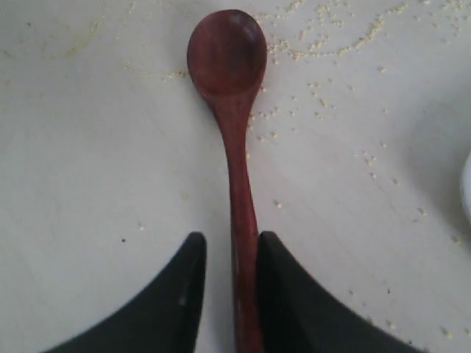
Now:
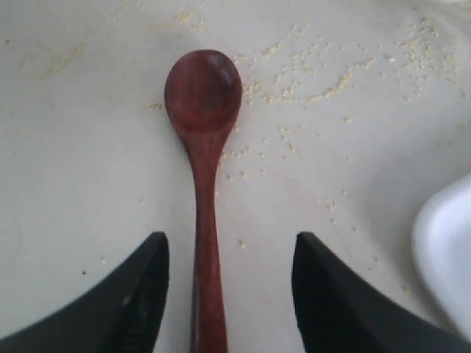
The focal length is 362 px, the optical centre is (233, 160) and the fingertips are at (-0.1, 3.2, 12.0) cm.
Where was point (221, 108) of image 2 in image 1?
[246, 69]
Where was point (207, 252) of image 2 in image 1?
[242, 212]
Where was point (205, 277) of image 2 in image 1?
[243, 238]
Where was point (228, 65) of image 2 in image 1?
[251, 23]
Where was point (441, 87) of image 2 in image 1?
out of view
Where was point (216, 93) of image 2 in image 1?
[240, 54]
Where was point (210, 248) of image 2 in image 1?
[245, 209]
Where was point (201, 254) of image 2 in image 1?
[237, 215]
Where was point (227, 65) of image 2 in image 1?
[250, 23]
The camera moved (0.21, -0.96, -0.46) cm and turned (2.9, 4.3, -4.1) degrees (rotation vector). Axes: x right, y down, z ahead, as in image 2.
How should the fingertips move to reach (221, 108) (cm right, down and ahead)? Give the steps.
In image 1: (246, 69)
Lens distortion: small
Without the rotation = (246, 69) rotated by (-2.9, -4.3, 4.1) degrees = (225, 88)
Disparity in y = 88 - 108 = -20 px
Pixels from centre = 88 - 160 = -72 px
Depth = (focal length * move down - pixels from centre * move ahead) / disparity = (362 * (-0.96) - (-72) * (-0.46)) / (-20) = (-347.52 - 33.12) / (-20) = -380.64 / (-20) = 19.0 cm
Right of the camera = (x - centre x) * depth / focal length = (221 - 233) * 19.0 / 362 = -0.6 cm
Down from the camera = (y - centre y) * depth / focal length = (108 - 160) * 19.0 / 362 = -2.7 cm
Offset = (right, down, depth) - fingertips = (-0.6, -2.7, 19.0) - (-0.1, 3.2, 12.0) = (-0.5, -5.9, 7.0) cm
Between the fingers? no
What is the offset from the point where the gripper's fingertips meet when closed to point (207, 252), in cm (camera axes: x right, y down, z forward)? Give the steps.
In image 1: (242, 212)
Lens distortion: small
Without the rotation = (242, 212) rotated by (-2.9, -4.3, 4.1) degrees = (210, 230)
Disparity in y = 230 - 252 = -22 px
Pixels from centre = 230 - 160 = 70 px
Depth = (focal length * move down - pixels from centre * move ahead) / disparity = (362 * (-0.96) - 70 * (-0.46)) / (-22) = (-347.52 - (-32.2)) / (-22) = -315.32 / (-22) = 14.3 cm
Right of the camera = (x - centre x) * depth / focal length = (207 - 233) * 14.3 / 362 = -1.0 cm
Down from the camera = (y - centre y) * depth / focal length = (252 - 160) * 14.3 / 362 = 3.6 cm
Offset = (right, down, depth) - fingertips = (-1.0, 3.6, 14.3) - (-0.1, 3.2, 12.0) = (-0.9, 0.4, 2.3) cm
Between the fingers? no
